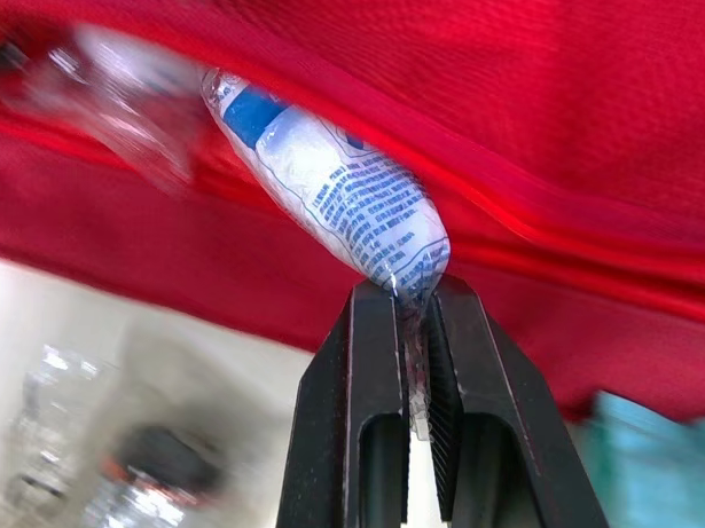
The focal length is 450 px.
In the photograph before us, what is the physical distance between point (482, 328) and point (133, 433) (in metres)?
0.11

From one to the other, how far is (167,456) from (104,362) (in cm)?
3.3

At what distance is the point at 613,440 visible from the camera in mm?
121

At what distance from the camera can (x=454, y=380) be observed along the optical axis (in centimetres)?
6.3

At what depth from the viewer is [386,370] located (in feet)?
0.21

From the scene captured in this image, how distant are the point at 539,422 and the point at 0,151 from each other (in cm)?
15.7

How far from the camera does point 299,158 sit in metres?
0.09

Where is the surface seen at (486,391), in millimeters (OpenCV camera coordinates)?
(18, 17, 61)

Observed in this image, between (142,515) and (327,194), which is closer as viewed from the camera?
(327,194)

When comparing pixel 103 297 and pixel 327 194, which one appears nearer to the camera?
pixel 327 194

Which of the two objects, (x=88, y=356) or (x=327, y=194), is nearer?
(x=327, y=194)

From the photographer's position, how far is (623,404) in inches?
4.88

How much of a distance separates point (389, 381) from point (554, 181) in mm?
70

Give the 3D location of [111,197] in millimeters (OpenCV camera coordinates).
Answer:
(-72, -20, 134)

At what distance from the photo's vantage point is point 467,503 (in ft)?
0.21

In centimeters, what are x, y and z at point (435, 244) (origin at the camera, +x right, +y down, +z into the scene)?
(1.5, -0.4, 8.3)

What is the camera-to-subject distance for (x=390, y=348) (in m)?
0.07

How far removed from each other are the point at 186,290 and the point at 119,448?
0.05 metres

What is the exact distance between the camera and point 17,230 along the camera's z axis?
138 millimetres

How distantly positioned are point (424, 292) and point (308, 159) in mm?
33

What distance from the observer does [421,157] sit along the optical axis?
0.09 m
